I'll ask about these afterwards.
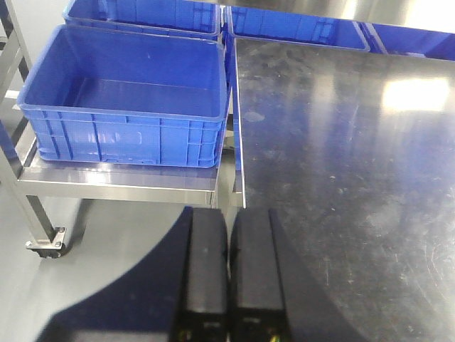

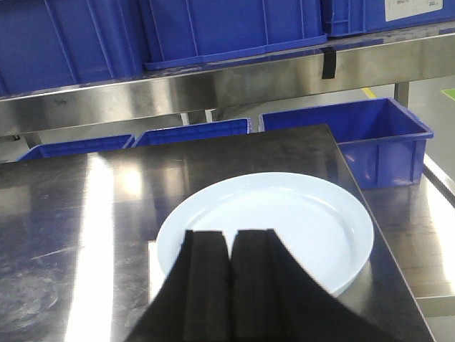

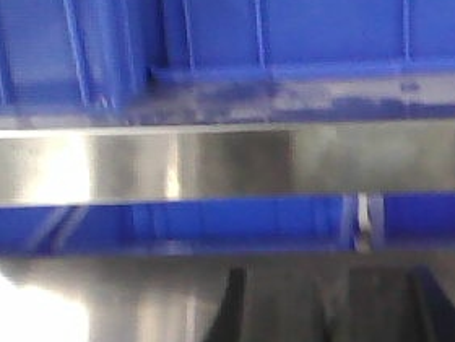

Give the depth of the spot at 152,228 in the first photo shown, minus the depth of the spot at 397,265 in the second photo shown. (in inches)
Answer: 35.4 inches
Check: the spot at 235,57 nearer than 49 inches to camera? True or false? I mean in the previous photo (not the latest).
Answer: True
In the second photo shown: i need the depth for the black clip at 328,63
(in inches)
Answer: Roughly 19.3 inches
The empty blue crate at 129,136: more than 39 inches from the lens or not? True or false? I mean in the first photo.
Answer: False
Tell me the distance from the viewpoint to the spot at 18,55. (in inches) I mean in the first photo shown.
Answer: Roughly 52.0 inches
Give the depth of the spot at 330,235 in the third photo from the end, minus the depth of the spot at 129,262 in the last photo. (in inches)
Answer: -12.5 inches
